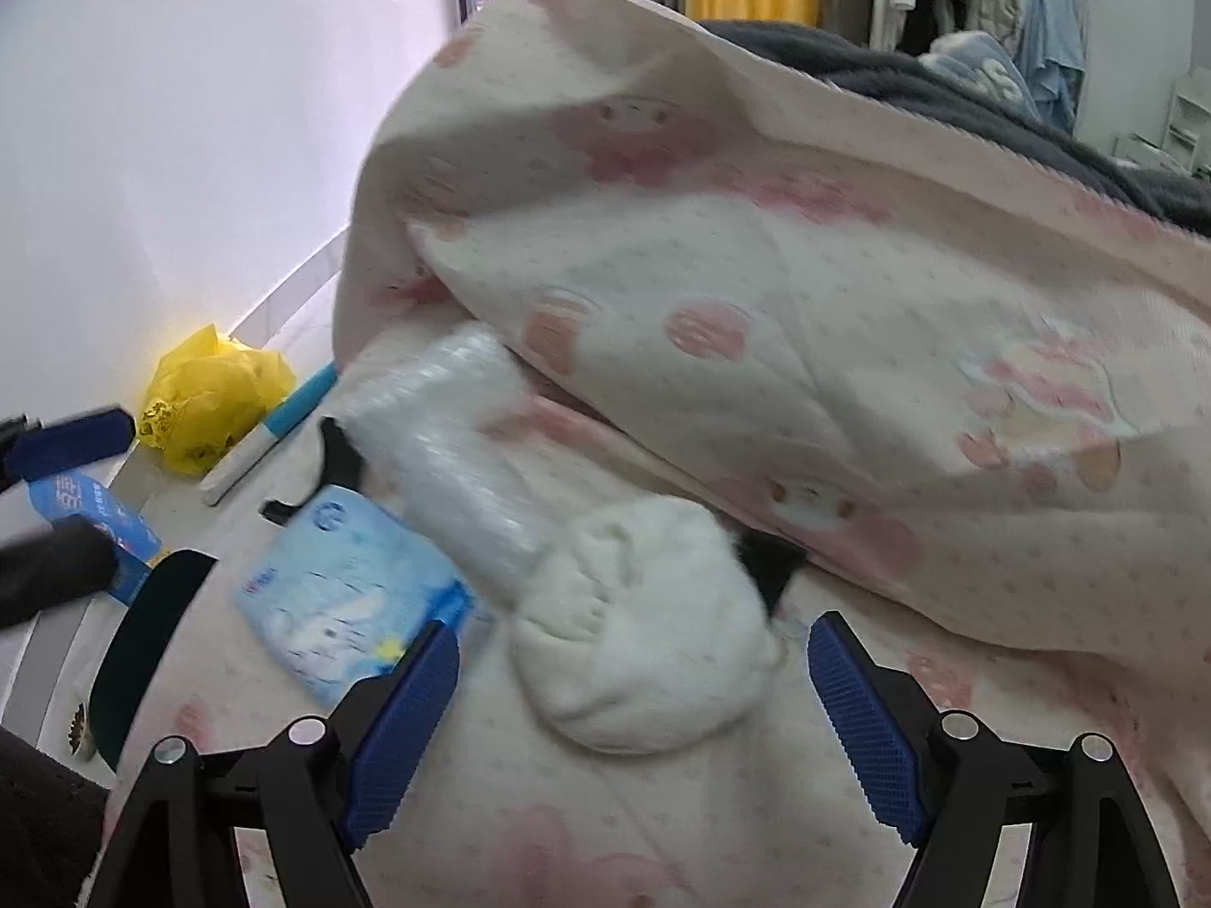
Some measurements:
After turning the image a quarter turn clockwise, would the blue tissue packet located at (x=350, y=590) sit above or below the white sock located at (x=652, y=638)?
Answer:
above
If I'm facing the camera, should I look to my right or left of the white sock located at (x=652, y=638) to find the blue tissue packet located at (x=350, y=590)?
Answer:
right
